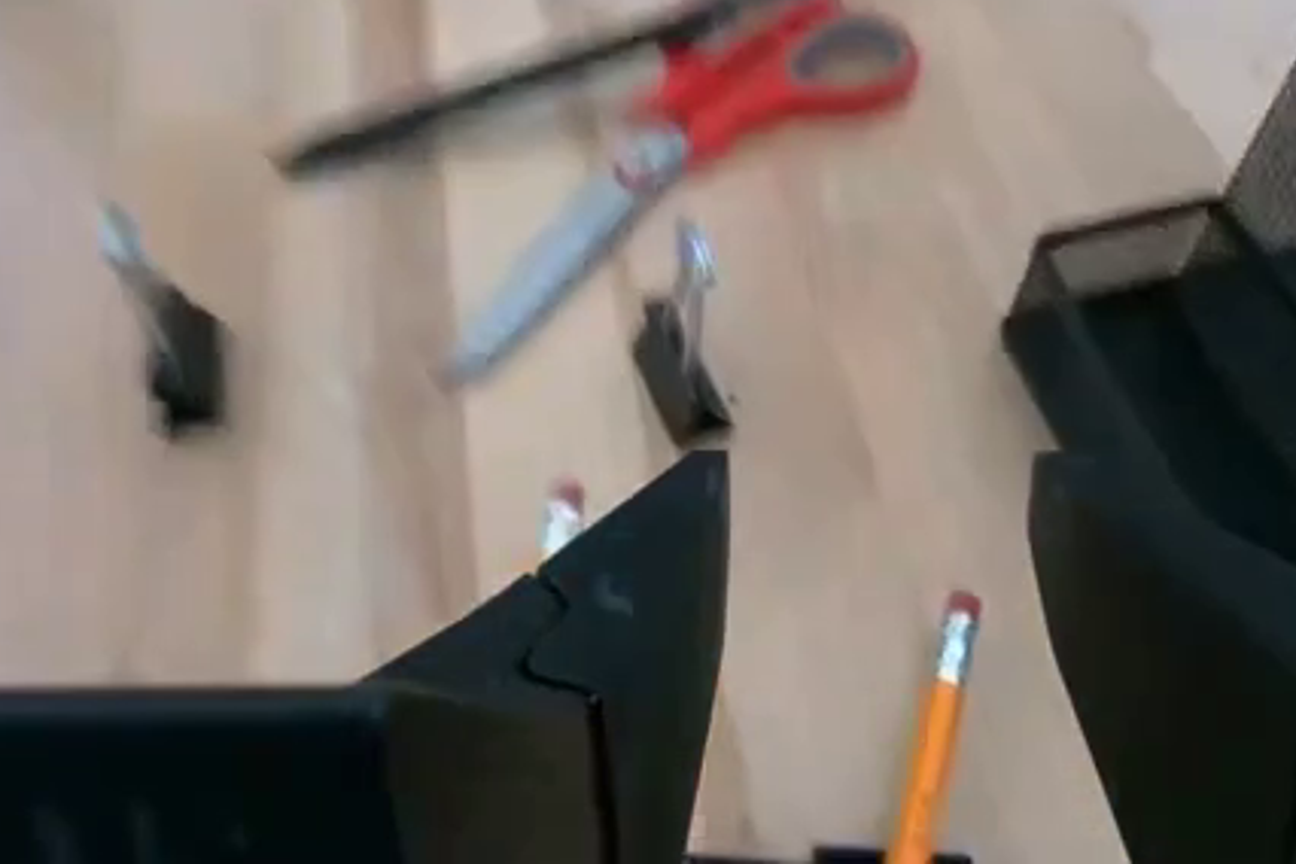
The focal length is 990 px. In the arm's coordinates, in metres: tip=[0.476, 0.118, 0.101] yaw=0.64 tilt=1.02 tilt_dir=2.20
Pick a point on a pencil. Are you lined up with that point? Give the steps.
Pencil: pixel (932, 743)
Spot straight below the gripper: (827, 751)
Offset right in the image ≈ 0.021 m
Offset up in the image ≈ 0.002 m
Image right, in the arm's axes = (cos(yaw), sin(yaw)) = (cos(0.64), sin(0.64)) = (0.802, 0.597)
Image up, in the arm's axes = (-sin(yaw), cos(yaw)) = (-0.597, 0.802)
Move = offset right × image right + offset up × image up = 0.021 × (0.802, 0.597) + 0.002 × (-0.597, 0.802) = (0.016, 0.014) m
New position = tip + move = (0.476, 0.118) + (0.016, 0.014) = (0.492, 0.132) m
Distance to move = √(0.016² + 0.014²) = 0.021 m
Lined up (within 0.02 m)? 0.021 ≥ 0.02, so no
